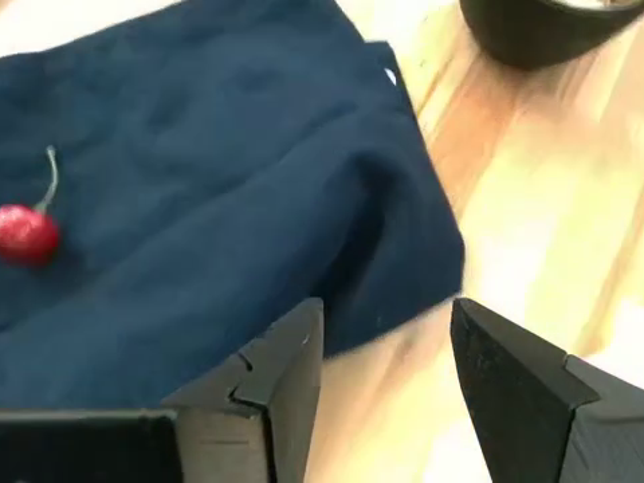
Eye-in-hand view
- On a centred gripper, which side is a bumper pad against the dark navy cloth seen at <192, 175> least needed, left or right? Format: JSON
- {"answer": "right"}
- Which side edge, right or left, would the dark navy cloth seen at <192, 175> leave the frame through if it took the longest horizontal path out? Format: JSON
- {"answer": "right"}
